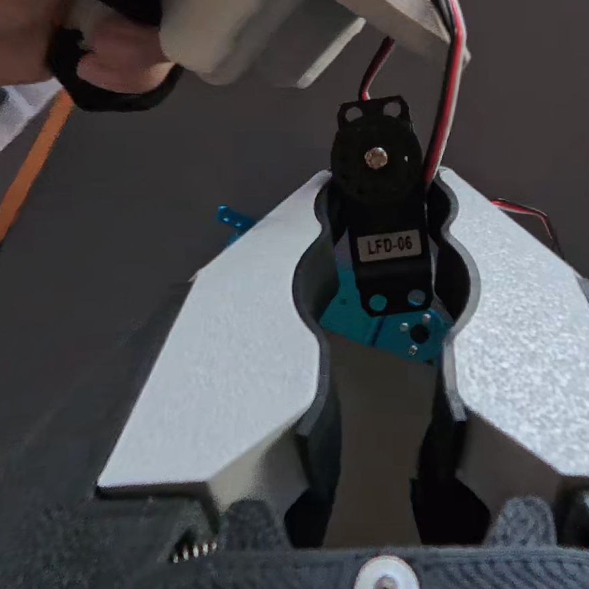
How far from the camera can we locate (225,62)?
0.474 feet

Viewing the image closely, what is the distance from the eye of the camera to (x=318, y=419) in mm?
75

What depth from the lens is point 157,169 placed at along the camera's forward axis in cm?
31.6

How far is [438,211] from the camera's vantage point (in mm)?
119

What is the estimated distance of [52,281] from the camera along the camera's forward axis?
0.331 meters

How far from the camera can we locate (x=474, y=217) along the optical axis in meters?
0.105

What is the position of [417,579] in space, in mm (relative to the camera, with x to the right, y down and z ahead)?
(13, 27, 54)

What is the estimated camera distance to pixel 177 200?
313mm

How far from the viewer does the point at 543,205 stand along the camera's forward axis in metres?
0.261

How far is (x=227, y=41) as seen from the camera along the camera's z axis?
14.0 cm
